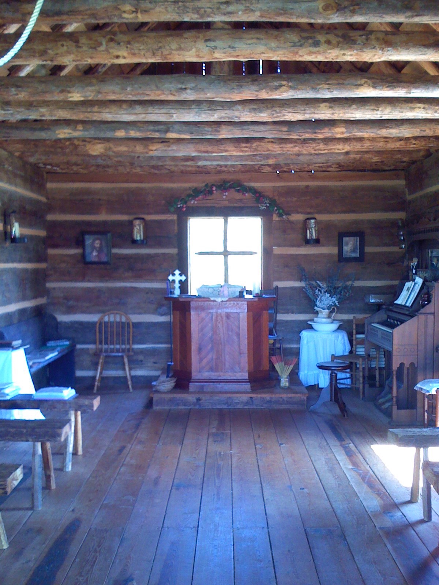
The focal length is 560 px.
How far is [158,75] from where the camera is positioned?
14.7 ft

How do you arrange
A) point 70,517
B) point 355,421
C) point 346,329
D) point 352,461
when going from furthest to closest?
point 346,329 → point 355,421 → point 352,461 → point 70,517

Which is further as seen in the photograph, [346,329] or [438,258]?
[346,329]

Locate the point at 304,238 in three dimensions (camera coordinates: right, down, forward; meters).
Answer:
(1.17, -0.75, 7.65)

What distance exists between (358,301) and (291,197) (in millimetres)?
1713

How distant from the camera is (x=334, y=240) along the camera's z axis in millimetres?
7688

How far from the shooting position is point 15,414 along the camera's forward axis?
15.3ft

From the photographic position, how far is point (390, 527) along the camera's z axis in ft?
11.6

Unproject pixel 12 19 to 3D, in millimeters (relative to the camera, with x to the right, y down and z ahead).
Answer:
(-1313, -1734, 3537)

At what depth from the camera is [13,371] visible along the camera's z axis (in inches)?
197

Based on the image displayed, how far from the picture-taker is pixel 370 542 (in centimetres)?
335

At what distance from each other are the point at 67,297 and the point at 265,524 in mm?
5004

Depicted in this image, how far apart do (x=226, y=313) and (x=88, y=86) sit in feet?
9.86

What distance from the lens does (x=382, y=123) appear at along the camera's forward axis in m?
5.61

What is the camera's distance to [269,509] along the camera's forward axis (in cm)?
383

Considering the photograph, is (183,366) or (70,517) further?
(183,366)

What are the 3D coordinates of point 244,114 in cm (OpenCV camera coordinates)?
(23, -161, 505)

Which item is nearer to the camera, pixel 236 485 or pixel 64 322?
pixel 236 485

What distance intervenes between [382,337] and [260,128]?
2.63 metres

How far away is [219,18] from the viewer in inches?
141

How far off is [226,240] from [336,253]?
5.01ft

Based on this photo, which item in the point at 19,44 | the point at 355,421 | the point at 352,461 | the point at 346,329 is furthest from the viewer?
the point at 346,329

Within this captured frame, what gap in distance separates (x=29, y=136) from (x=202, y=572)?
14.6ft
